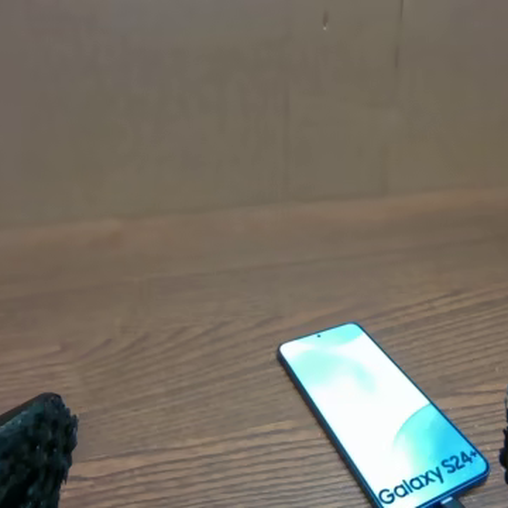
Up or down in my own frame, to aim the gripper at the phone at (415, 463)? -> In the end effector's frame, the vertical direction toward the phone at (415, 463) is down.
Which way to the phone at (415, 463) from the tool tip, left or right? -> To bring the tool in line with the phone at (415, 463), nudge it right.
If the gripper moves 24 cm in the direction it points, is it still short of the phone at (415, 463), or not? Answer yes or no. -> No
